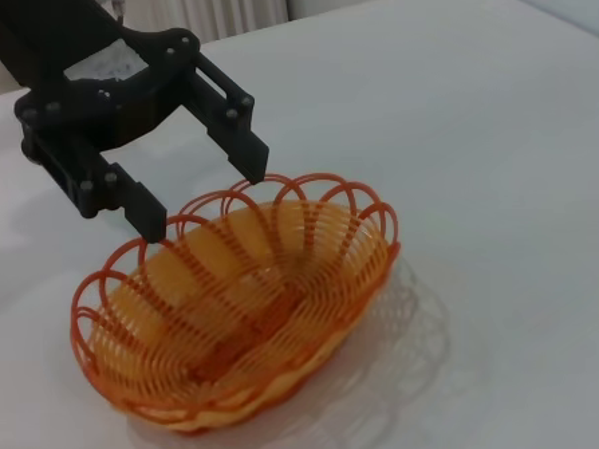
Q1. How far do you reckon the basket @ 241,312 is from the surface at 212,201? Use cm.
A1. About 11.6 centimetres apart.

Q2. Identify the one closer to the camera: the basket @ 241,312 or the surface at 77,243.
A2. I'd say the basket @ 241,312.

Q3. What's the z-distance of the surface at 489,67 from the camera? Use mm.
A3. Roughly 629 millimetres.

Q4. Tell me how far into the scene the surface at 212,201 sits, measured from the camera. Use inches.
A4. Looks like 20.1 inches.

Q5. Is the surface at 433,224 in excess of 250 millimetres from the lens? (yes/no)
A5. Yes.

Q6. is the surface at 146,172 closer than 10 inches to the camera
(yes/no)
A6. No.

